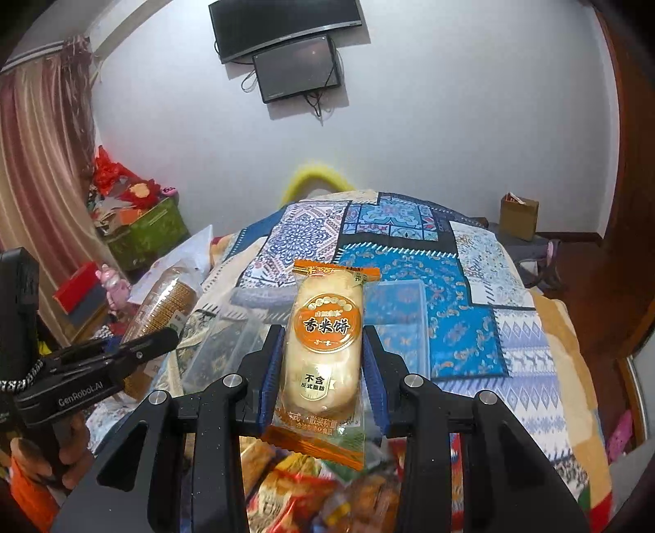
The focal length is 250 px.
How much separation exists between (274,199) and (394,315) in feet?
4.137

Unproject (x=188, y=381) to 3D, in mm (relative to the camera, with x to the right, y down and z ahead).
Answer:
(-148, 123, 239)

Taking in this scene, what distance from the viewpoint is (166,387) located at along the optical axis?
1.013 feet

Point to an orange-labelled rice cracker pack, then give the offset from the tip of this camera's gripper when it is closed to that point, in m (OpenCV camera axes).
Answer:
(326, 344), offset (0.001, -0.006, -0.026)

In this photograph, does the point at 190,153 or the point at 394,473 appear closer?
the point at 394,473

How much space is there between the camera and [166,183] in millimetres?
1453

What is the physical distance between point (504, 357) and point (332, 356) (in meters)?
0.263

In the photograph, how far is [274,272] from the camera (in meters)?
0.473

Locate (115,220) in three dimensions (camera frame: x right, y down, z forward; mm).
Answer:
(-1194, -301, 1099)

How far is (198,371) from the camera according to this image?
0.253 meters

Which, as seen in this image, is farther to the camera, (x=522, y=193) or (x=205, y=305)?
(x=522, y=193)

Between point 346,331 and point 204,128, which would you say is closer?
point 346,331

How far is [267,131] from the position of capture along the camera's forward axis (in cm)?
118.4

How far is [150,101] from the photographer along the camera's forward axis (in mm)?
1088

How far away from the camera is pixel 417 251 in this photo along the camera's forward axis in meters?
0.432

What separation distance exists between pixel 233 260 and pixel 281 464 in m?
0.443

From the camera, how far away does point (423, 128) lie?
103.3 cm

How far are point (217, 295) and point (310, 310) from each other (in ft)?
1.263
